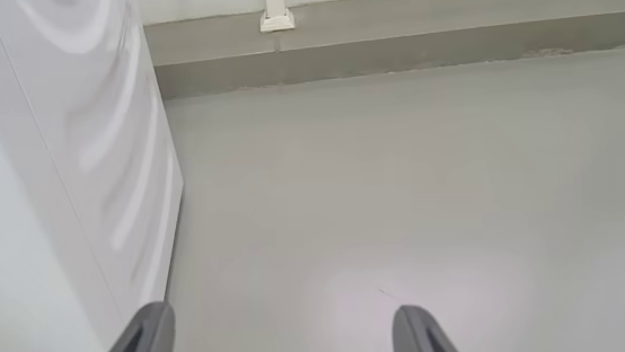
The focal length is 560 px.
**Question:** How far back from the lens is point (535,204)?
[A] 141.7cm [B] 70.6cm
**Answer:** B

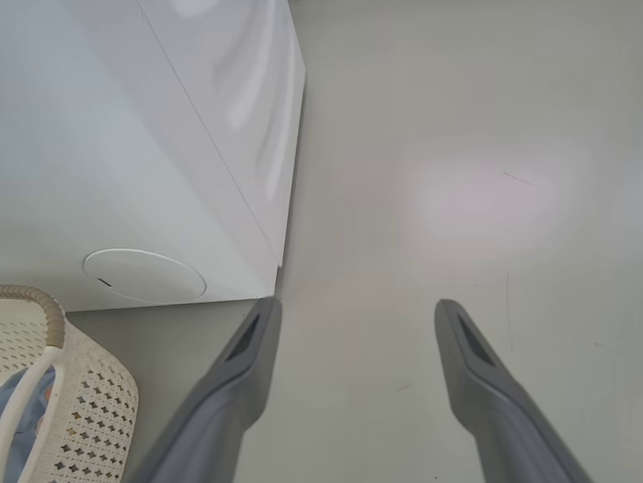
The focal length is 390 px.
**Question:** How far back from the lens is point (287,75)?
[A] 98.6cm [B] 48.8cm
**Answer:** B

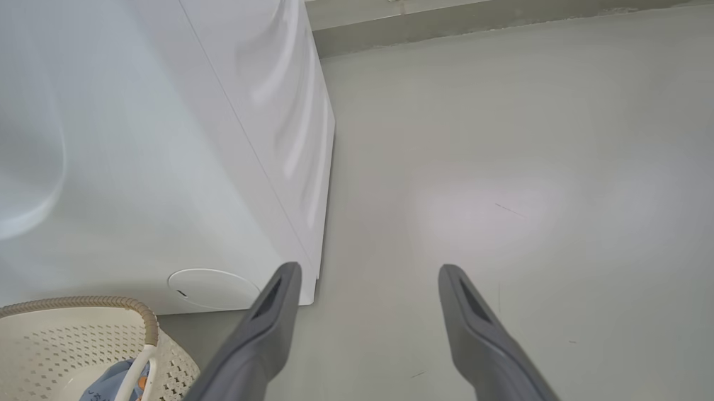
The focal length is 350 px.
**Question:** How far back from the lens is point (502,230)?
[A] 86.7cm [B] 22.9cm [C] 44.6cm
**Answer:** C

